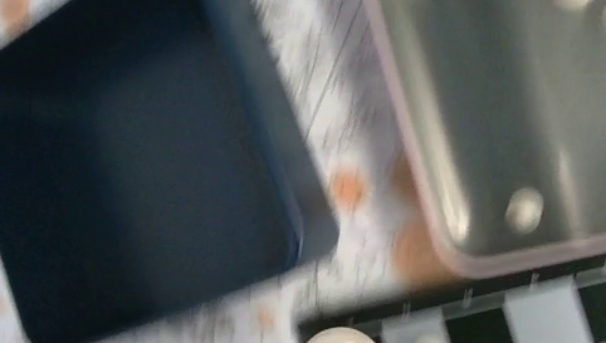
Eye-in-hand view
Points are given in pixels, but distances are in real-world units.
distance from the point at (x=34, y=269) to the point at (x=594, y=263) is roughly 309mm
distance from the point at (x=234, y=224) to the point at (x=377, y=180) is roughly 92mm
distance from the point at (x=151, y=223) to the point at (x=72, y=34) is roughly 124mm
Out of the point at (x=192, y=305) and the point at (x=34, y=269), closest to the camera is the point at (x=192, y=305).
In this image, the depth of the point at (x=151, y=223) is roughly 350mm.
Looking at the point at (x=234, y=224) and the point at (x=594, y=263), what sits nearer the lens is the point at (x=594, y=263).
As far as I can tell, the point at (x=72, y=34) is 339mm from the camera.
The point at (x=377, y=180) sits 294mm from the camera.
